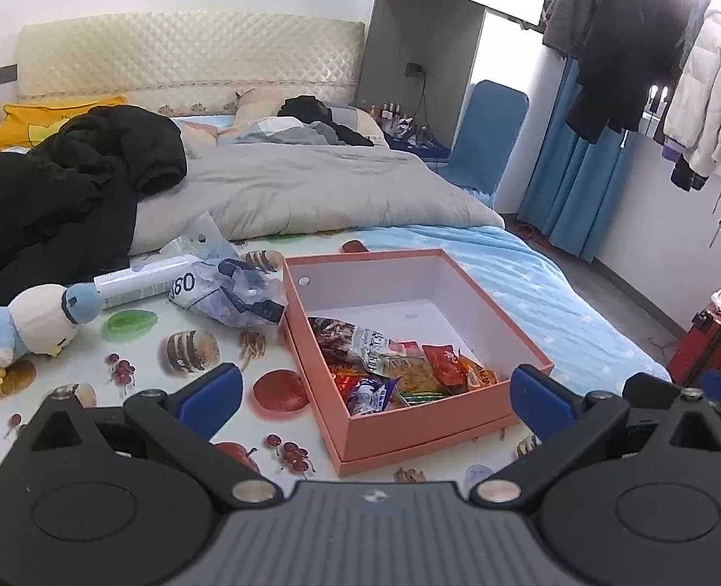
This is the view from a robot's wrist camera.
[request] Compare the depth of the spot at <104, 559> and the pink box located at <433, 435>. Which is farther?
[reply] The pink box located at <433, 435>
[request] For the log: distance between the spot at <78, 80> and the pink box located at <433, 435>?
[reply] 81.4in
[request] Next: depth of the spot at <78, 80> minus depth of the spot at <205, 232>.
[reply] 25.3in
[request] Is it the spot at <401, 328> or the spot at <295, 56> that's closer to the camera?
[reply] The spot at <401, 328>
[request] Depth-wise, which is further back, the spot at <257, 11> or the spot at <166, 200>?
[reply] The spot at <257, 11>
